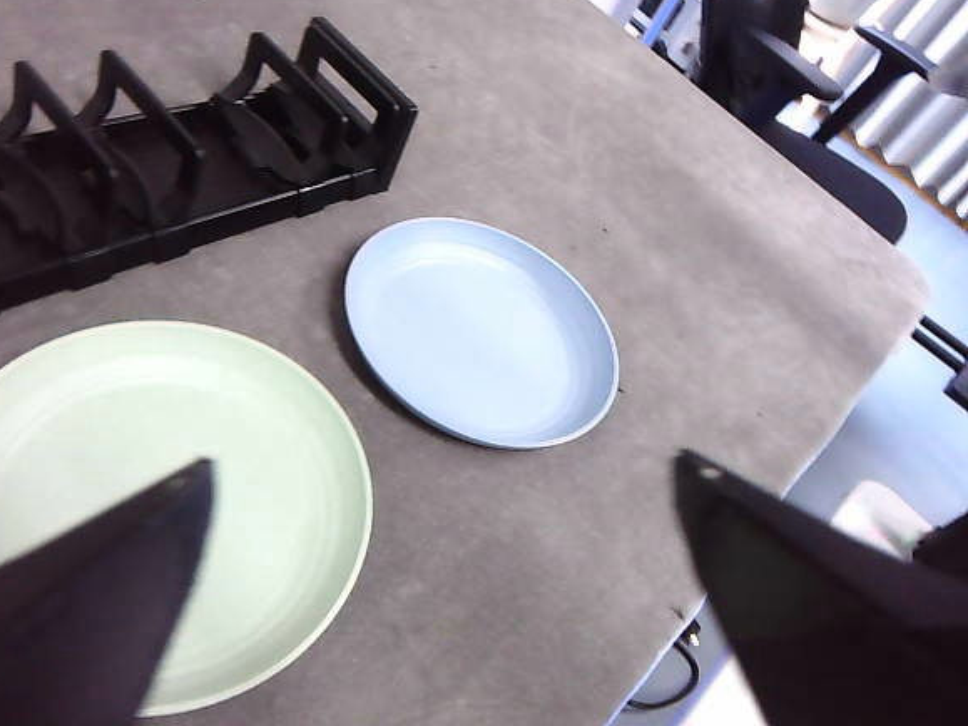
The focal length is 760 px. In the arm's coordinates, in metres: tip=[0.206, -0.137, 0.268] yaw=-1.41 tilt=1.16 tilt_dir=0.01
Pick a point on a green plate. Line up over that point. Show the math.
Green plate: pixel (149, 409)
Where the gripper would land: below the image
Error right in the image ≈ -0.083 m
Error up in the image ≈ 0.180 m
Image right, in the arm's axes = (cos(yaw), sin(yaw)) = (cos(-1.41), sin(-1.41)) = (0.160, -0.987)
Image up, in the arm's axes = (-sin(yaw), cos(yaw)) = (0.987, 0.160)
Move = error right × image right + error up × image up = -0.083 × (0.160, -0.987) + 0.180 × (0.987, 0.160) = (0.164, 0.111) m
Target = tip + move = (0.206, -0.137) + (0.164, 0.111) = (0.370, -0.026) m
Distance to move = √(0.164² + 0.111²) = 0.198 m
Lined up already (within 0.02 m)? 0.198 ≥ 0.02, so no
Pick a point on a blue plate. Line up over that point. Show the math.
Blue plate: pixel (482, 330)
Where the gripper would land: below the image
Error right in the image ≈ 0.112 m
Error up in the image ≈ 0.303 m
Image right, in the arm's axes = (cos(yaw), sin(yaw)) = (cos(-1.41), sin(-1.41)) = (0.160, -0.987)
Image up, in the arm's axes = (-sin(yaw), cos(yaw)) = (0.987, 0.160)
Move = error right × image right + error up × image up = 0.112 × (0.160, -0.987) + 0.303 × (0.987, 0.160) = (0.317, -0.062) m
Target = tip + move = (0.206, -0.137) + (0.317, -0.062) = (0.523, -0.199) m
Distance to move = √(0.317² + (-0.062)²) = 0.323 m
Lined up already (within 0.02 m)? 0.323 ≥ 0.02, so no
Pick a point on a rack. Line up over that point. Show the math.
Rack: pixel (132, 166)
Where the gripper would land: below the image
Error right in the image ≈ -0.138 m
Error up in the image ≈ 0.341 m
Image right, in the arm's axes = (cos(yaw), sin(yaw)) = (cos(-1.41), sin(-1.41)) = (0.160, -0.987)
Image up, in the arm's axes = (-sin(yaw), cos(yaw)) = (0.987, 0.160)
Move = error right × image right + error up × image up = -0.138 × (0.160, -0.987) + 0.341 × (0.987, 0.160) = (0.314, 0.191) m
Target = tip + move = (0.206, -0.137) + (0.314, 0.191) = (0.520, 0.054) m
Distance to move = √(0.314² + 0.191²) = 0.368 m
Lined up already (within 0.02 m)? 0.368 ≥ 0.02, so no
